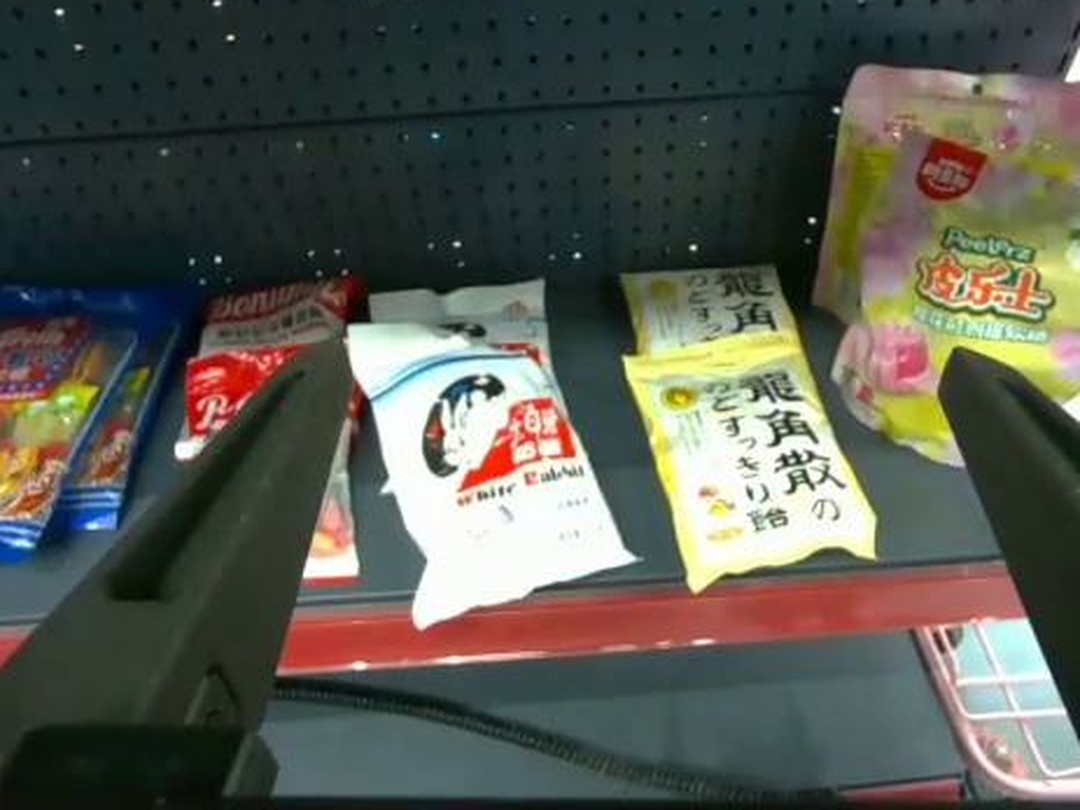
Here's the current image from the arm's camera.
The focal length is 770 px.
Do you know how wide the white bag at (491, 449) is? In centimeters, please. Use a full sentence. A grasp on the white bag at (491, 449) requires a jaw opening of about 11.5 centimeters.
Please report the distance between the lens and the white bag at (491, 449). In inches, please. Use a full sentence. The white bag at (491, 449) sits 18.2 inches from the camera.
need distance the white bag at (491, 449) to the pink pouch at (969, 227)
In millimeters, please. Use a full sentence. Measured in 3D, the distance from the white bag at (491, 449) to the pink pouch at (969, 227) is 307 millimeters.
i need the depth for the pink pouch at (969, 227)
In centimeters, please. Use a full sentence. From the lens, the pink pouch at (969, 227) is about 44.2 centimeters away.
